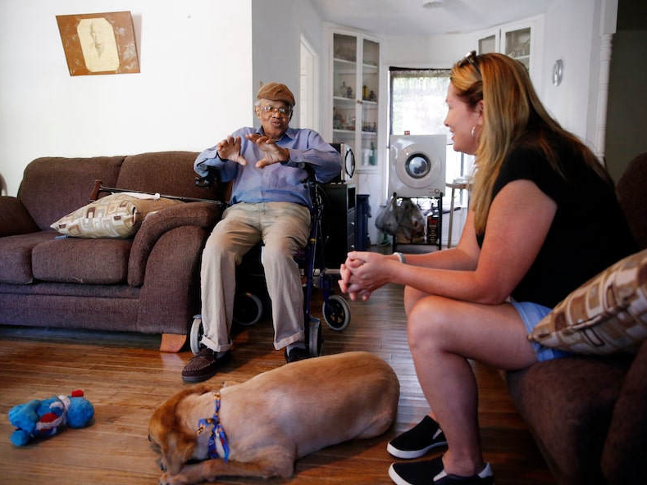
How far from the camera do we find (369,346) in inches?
93.0

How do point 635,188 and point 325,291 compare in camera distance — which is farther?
point 325,291

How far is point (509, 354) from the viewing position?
1.06 m

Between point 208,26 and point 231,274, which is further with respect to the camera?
point 208,26

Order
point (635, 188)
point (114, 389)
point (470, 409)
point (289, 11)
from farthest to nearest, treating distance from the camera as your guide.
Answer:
point (289, 11)
point (114, 389)
point (635, 188)
point (470, 409)

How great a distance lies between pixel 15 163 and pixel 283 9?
7.86 feet

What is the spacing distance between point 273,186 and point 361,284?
140cm

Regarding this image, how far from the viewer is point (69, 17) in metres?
3.41

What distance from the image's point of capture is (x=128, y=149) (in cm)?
354

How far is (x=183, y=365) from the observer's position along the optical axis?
214cm

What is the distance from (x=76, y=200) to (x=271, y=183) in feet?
4.56

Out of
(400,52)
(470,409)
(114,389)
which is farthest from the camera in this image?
(400,52)

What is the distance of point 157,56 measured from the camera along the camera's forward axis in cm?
338

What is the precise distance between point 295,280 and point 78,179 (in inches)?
71.7

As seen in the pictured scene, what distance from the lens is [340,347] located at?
233cm

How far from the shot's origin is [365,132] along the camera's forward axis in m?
6.17

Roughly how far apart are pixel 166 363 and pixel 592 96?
3.65 metres

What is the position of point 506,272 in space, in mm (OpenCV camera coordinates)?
(389, 64, 1038)

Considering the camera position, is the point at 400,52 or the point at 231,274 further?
the point at 400,52

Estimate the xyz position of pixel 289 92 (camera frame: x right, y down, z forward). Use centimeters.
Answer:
(-18, -79, 256)

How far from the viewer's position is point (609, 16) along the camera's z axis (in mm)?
3557

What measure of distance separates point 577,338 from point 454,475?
49cm

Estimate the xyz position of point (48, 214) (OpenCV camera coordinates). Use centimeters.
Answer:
(-175, -18, 312)
